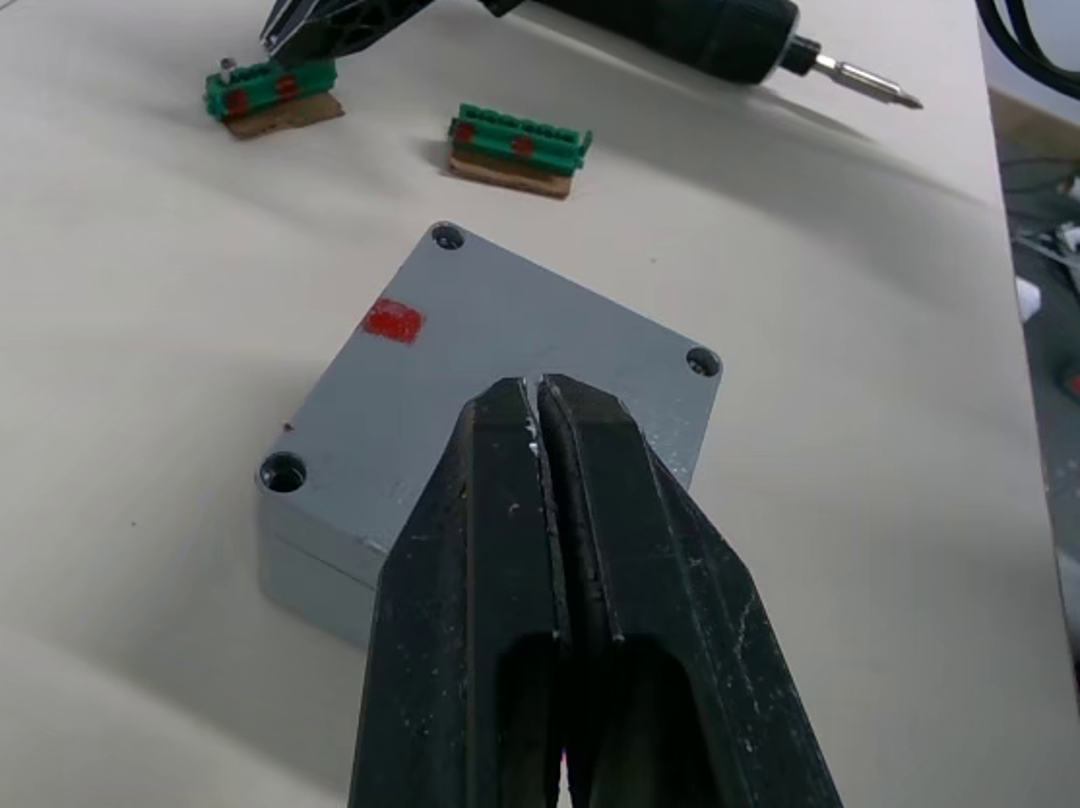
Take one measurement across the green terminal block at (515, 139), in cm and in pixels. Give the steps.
True size: about 4.6 cm
Opposite edges: (450, 125), (584, 155)
Size in the image = sqrt((584 - 450)^2 + (155 - 125)^2) = 137 px
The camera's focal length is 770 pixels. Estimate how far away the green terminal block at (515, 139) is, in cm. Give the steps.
Distance = focal length * true size / size in the image = 770 * 4.6 / 137 = 25.9 cm
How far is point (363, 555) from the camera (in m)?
0.127
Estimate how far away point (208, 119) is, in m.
0.260
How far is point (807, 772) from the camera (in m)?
0.052
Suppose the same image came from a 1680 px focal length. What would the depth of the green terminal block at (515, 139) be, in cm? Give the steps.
Distance = focal length * true size / size in the image = 1680 * 4.6 / 137 = 56.4 cm
